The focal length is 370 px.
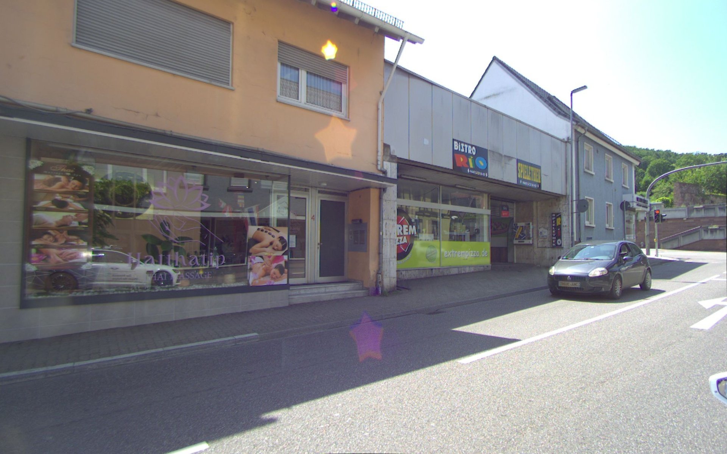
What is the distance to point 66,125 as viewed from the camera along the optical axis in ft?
16.3

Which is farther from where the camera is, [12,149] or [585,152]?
[585,152]

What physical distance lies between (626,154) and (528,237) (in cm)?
1192

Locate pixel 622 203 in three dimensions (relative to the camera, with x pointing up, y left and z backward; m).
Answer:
(1.55, -15.68, -22.84)

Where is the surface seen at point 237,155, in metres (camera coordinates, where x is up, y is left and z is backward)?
(1.26, 2.27, -6.58)

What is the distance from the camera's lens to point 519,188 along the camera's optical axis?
53.4 ft

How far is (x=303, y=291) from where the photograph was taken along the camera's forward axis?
873cm

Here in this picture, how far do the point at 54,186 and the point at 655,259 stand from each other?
1029 inches

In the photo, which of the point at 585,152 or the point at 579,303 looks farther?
the point at 585,152

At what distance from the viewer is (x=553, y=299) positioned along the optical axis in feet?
30.7

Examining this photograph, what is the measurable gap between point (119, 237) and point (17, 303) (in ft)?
8.61

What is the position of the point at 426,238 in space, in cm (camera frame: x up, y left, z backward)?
(-29, -216, -1332)

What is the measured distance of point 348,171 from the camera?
334 inches

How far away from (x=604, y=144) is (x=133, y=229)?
23586 millimetres

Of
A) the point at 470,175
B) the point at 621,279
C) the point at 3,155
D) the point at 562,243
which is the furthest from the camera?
the point at 562,243

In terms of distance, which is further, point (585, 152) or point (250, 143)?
point (585, 152)

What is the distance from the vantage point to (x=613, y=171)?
2294cm

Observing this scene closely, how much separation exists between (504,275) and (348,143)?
762 cm

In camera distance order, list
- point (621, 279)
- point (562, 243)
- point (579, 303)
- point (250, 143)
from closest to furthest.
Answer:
point (250, 143)
point (579, 303)
point (621, 279)
point (562, 243)

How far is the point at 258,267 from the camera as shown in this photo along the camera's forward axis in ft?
25.4

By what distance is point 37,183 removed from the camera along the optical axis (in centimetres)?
562

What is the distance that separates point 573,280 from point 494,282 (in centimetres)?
235

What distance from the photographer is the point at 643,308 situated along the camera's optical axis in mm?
7722
